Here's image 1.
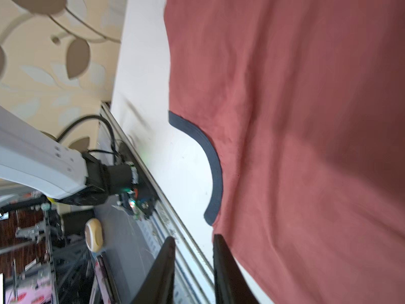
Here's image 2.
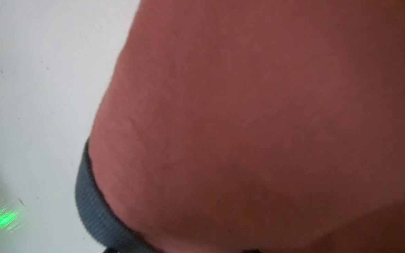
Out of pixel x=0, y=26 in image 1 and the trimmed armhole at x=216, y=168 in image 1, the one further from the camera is pixel x=0, y=26 in image 1.
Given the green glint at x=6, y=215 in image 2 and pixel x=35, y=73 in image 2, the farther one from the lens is the green glint at x=6, y=215 in image 2.
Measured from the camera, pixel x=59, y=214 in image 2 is 0.134 metres away.
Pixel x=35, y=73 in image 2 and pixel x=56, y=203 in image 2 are 0.076 metres apart.
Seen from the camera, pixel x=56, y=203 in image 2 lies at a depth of 0.134 metres.
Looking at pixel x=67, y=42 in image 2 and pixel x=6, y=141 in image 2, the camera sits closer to pixel x=67, y=42 in image 2.
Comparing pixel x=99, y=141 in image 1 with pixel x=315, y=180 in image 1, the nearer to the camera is pixel x=315, y=180 in image 1.
